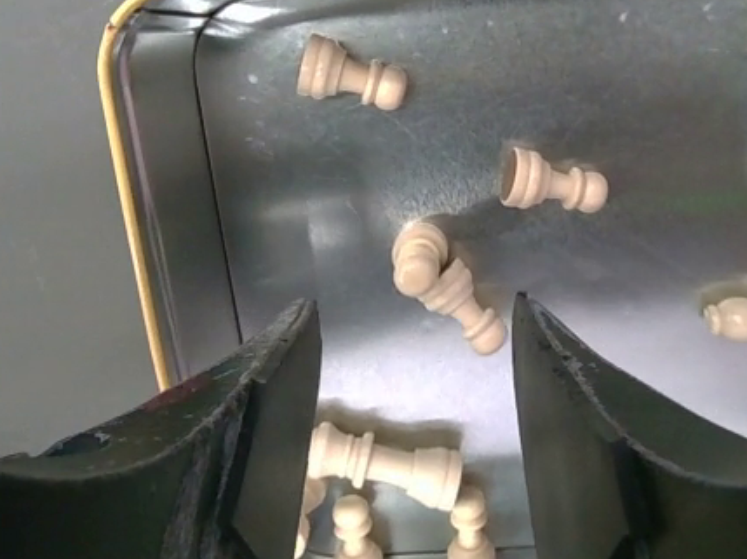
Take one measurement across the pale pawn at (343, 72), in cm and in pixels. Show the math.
True size ≈ 2.7 cm
Edges: (301, 62), (404, 88)
Size in pixels = √((404 - 301)² + (88 - 62)²) = 106 px
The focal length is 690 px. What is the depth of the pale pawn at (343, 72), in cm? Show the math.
Distance = focal length × true size / size in pixels = 690 × 2.7 / 106 = 17.6 cm
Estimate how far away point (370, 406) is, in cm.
21.6
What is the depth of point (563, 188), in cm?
18.5
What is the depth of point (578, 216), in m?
0.20
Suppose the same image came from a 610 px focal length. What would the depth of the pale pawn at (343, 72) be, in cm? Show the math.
Distance = focal length × true size / size in pixels = 610 × 2.7 / 106 = 15.5 cm
